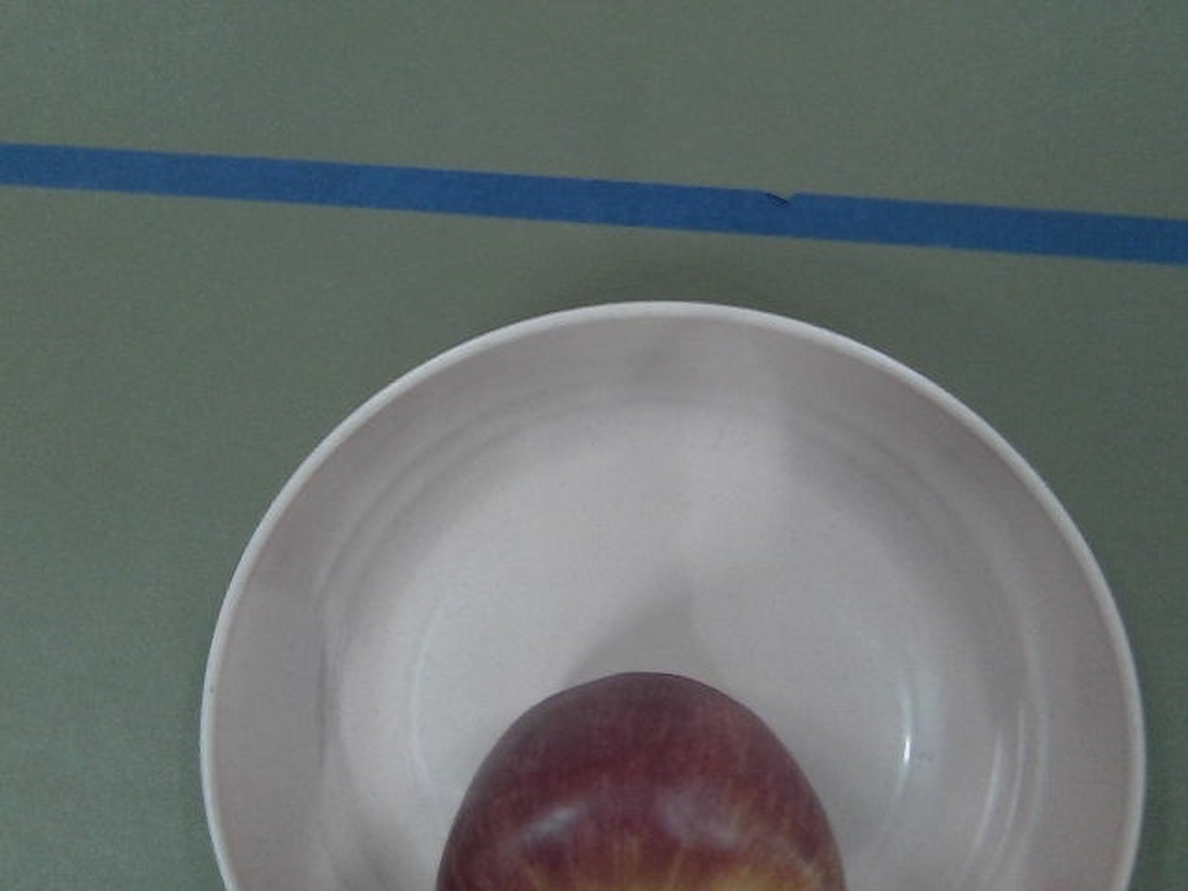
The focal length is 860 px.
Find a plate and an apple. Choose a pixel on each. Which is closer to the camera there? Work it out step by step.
Plate: pixel (724, 496), depth ≈ 18.7 cm
Apple: pixel (637, 780), depth ≈ 14.9 cm
Compare the depths: 14.9 < 18.7
Answer: apple
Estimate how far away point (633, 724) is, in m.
0.158
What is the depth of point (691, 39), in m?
0.181
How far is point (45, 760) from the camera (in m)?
0.203
